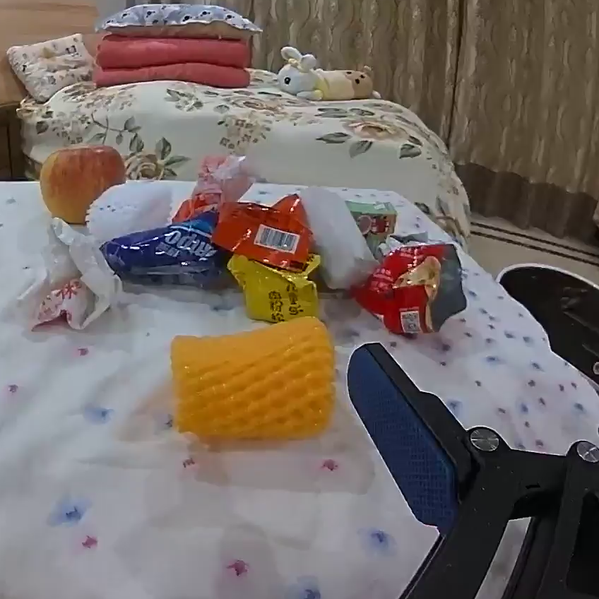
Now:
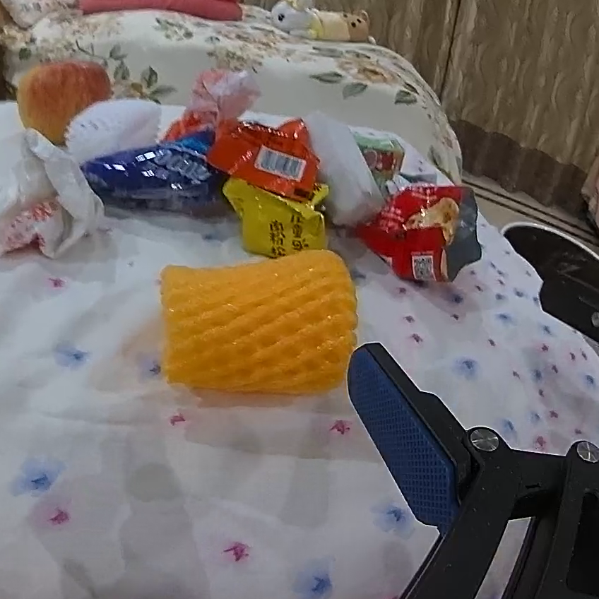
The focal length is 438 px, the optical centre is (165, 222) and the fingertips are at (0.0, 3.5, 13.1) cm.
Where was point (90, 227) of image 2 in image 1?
[111, 302]
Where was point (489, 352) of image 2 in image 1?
[475, 393]
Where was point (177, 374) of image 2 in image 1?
[186, 424]
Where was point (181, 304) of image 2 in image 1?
[187, 367]
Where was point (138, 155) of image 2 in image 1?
[152, 237]
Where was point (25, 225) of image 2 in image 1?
[54, 302]
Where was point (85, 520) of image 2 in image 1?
[109, 545]
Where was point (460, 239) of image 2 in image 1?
[444, 293]
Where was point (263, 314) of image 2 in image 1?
[255, 373]
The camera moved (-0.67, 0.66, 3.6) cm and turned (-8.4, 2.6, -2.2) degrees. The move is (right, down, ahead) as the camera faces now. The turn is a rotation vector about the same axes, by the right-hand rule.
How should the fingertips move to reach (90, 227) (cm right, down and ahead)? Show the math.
In image 1: (111, 302)
Lens distortion: small
Corrected for the turn = (111, 302) rotated by (8.4, -2.6, 2.2) degrees = (90, 235)
Parallax in y = 235 - 227 = 8 px, too small to triangulate
Depth ≈ 26.0 cm
Right of the camera = (x - centre x) × depth / focal length = (90 - 165) × 26.0 / 438 = -4.5 cm
Down from the camera = (y - centre y) × depth / focal length = (227 - 222) × 26.0 / 438 = 0.3 cm
Offset = (right, down, depth) - fingertips = (-4.5, 0.3, 26.0) - (0.0, 3.5, 13.1) = (-4.5, -3.2, 12.9) cm
Is that point where the fingertips would close? no
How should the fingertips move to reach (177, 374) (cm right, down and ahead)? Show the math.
In image 1: (186, 424)
Lens distortion: too large to triangulate
Depth ≈ 15.7 cm
Right of the camera ≈ 0.5 cm
Down from the camera ≈ 5.7 cm
Offset = (right, down, depth) - fingertips = (0.5, 5.7, 15.7) - (0.0, 3.5, 13.1) = (0.5, 2.2, 2.6) cm
Is that point where the fingertips would close? no
